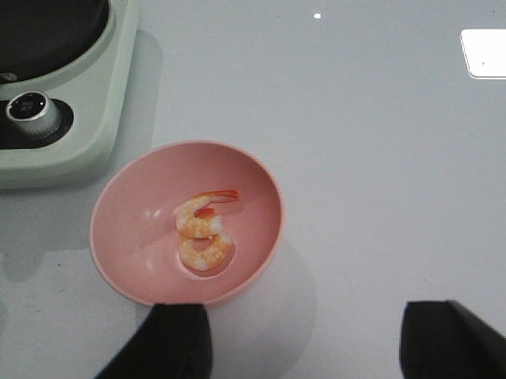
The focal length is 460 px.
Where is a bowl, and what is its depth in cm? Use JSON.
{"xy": [133, 233], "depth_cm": 34.8}
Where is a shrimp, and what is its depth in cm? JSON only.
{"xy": [198, 223], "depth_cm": 35.6}
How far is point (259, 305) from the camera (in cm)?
35.0
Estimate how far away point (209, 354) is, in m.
0.105
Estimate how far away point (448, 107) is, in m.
0.448
